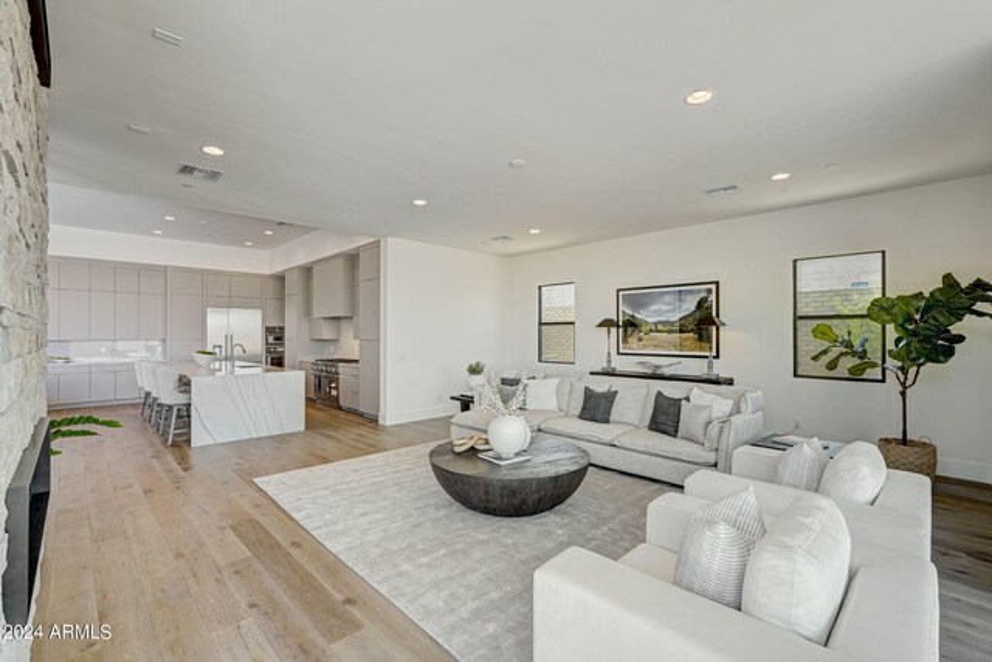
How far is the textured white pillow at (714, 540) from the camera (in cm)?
144.0
